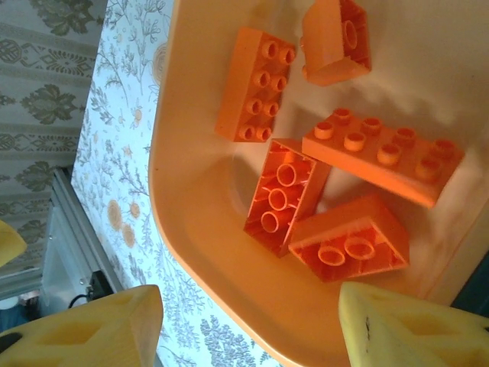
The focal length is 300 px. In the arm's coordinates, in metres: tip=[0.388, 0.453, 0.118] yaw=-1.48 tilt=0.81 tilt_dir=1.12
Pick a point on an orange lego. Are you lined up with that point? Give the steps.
Orange lego: pixel (262, 59)
Where the gripper would land, going straight down: (343, 249)
Error right in the image ~ -0.046 m
Error up in the image ~ 0.101 m
Image right, in the arm's axes = (cos(yaw), sin(yaw)) = (cos(-1.48), sin(-1.48)) = (0.091, -0.996)
Image up, in the arm's axes = (-sin(yaw), cos(yaw)) = (0.996, 0.091)
Move = error right * image right + error up * image up = -0.046 * (0.091, -0.996) + 0.101 * (0.996, 0.091) = (0.096, 0.055) m
Target = tip + move = (0.388, 0.453) + (0.096, 0.055) = (0.484, 0.508) m
Length of the move = sqrt(0.096**2 + 0.055**2) = 0.111 m
Lined up (within 0.02 m)? 0.111 >= 0.02, so no
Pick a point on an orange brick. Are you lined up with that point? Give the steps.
Orange brick: pixel (293, 179)
Where the gripper would land, going straight down: (343, 249)
Error right in the image ~ -0.033 m
Error up in the image ~ 0.033 m
Image right, in the arm's axes = (cos(yaw), sin(yaw)) = (cos(-1.48), sin(-1.48)) = (0.091, -0.996)
Image up, in the arm's axes = (-sin(yaw), cos(yaw)) = (0.996, 0.091)
Move = error right * image right + error up * image up = -0.033 * (0.091, -0.996) + 0.033 * (0.996, 0.091) = (0.030, 0.036) m
Target = tip + move = (0.388, 0.453) + (0.030, 0.036) = (0.418, 0.489) m
Length of the move = sqrt(0.030**2 + 0.036**2) = 0.047 m
Lined up (within 0.02 m)? 0.047 >= 0.02, so no
